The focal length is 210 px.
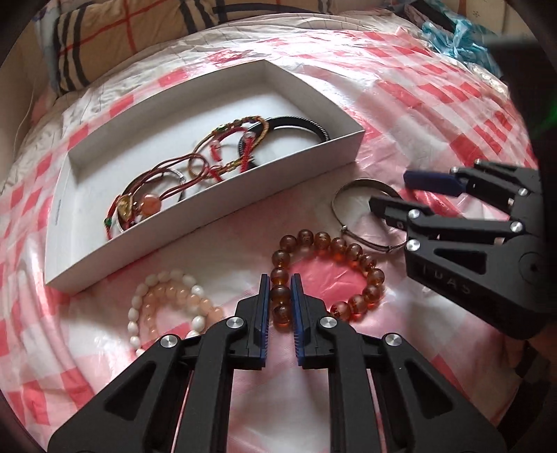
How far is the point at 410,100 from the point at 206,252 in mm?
263

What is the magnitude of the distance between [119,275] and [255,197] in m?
0.120

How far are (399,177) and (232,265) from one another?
150mm

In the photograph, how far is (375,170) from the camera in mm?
165

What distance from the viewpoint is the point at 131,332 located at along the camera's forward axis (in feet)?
0.349

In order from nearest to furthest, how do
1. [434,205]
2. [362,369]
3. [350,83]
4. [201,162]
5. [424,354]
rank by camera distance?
[362,369]
[424,354]
[434,205]
[201,162]
[350,83]

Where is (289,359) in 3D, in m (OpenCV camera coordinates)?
(0.007, 0.071, 0.100)

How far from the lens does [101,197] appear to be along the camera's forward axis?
6.48 inches

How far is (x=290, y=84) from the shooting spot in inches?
7.84

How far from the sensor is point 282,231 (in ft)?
0.471

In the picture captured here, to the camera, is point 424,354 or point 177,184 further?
point 177,184

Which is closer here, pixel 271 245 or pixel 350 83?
pixel 271 245

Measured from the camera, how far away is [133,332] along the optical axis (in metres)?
0.107

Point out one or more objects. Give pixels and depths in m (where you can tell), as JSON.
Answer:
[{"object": "amber bead bracelet", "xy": [362, 260]}, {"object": "black toothed band", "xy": [303, 124]}, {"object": "silver bangle", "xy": [336, 206]}, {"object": "blue plastic bag", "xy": [449, 35]}, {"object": "white box", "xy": [348, 139], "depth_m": 0.143}]

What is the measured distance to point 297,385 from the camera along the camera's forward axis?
9.1 centimetres

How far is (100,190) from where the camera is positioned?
0.169 metres

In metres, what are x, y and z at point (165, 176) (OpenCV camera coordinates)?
(-0.098, -0.044, 0.168)

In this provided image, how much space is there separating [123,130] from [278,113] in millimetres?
188
